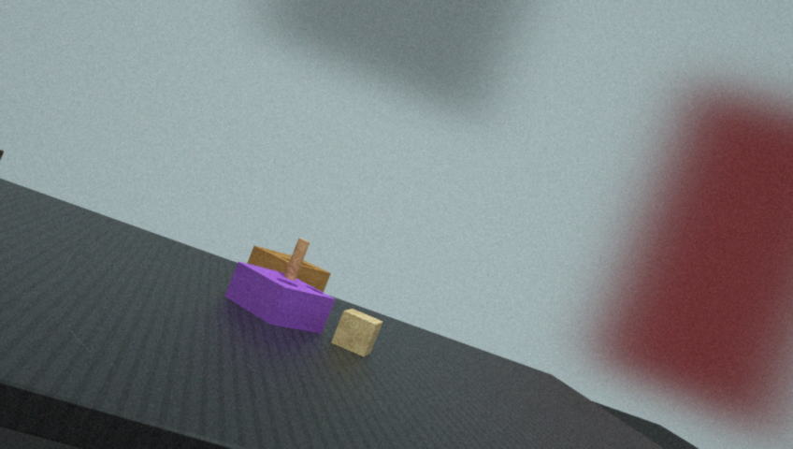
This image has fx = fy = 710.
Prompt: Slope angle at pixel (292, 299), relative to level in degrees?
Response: 90°

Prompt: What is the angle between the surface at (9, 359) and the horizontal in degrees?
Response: 0°

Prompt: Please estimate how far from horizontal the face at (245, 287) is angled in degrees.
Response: 90°

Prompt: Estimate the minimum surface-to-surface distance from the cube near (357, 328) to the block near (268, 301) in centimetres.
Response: 2.6 centimetres

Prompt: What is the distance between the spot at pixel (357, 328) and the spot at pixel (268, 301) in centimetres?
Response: 12.5 centimetres

